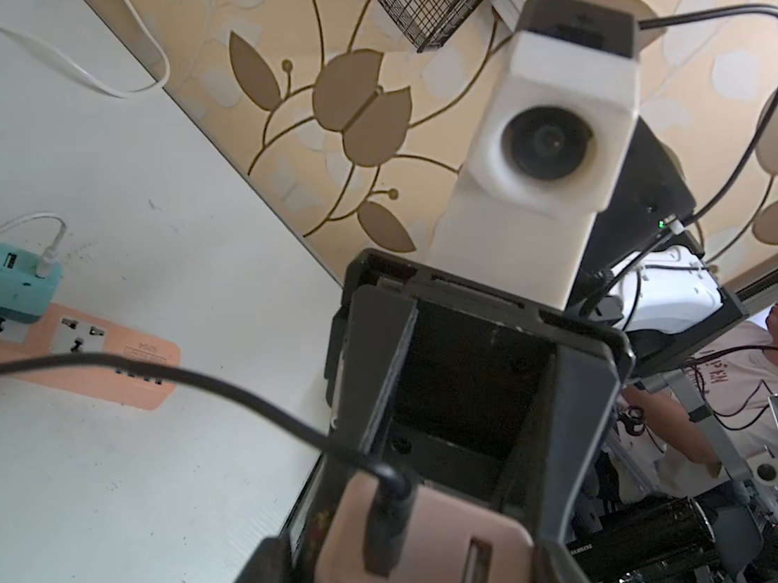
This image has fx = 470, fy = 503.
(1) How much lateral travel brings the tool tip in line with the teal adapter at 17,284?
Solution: Looks like 10 inches left.
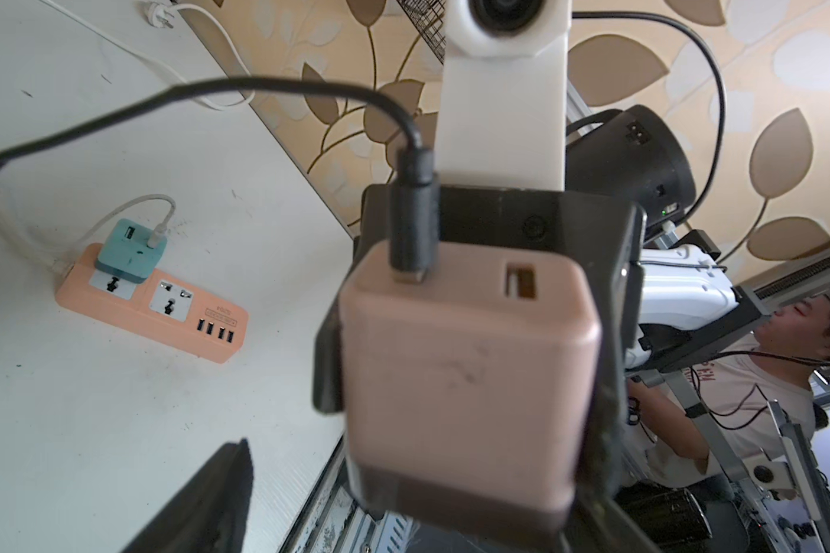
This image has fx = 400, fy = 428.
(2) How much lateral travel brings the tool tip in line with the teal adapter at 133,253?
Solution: Looks like 9 inches left.
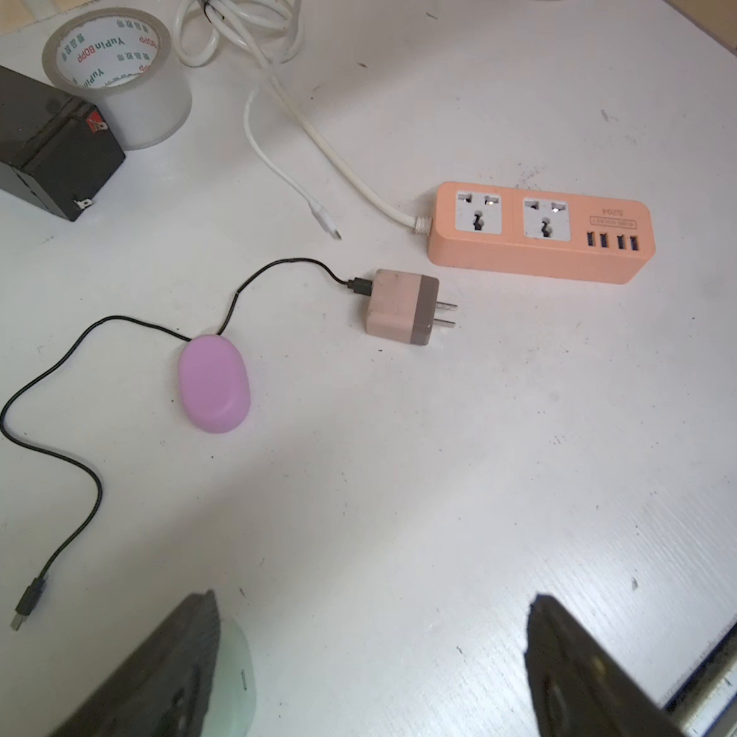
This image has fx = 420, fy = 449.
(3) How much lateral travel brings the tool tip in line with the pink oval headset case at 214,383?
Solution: Looks like 4 inches left.
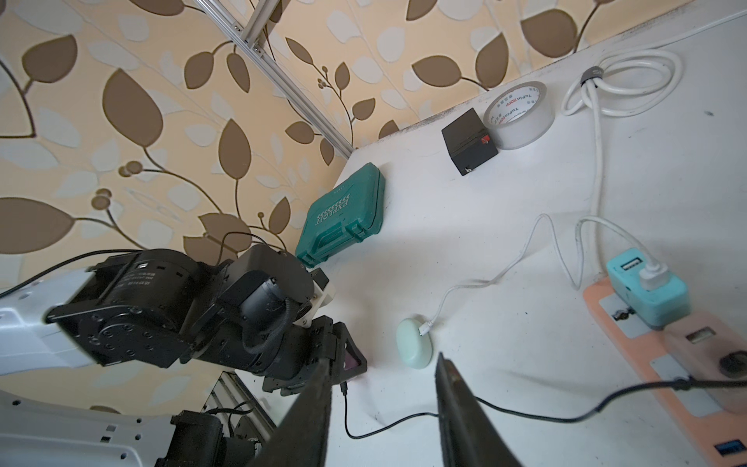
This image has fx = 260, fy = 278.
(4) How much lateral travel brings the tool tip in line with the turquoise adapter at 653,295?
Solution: Looks like 7 inches right.
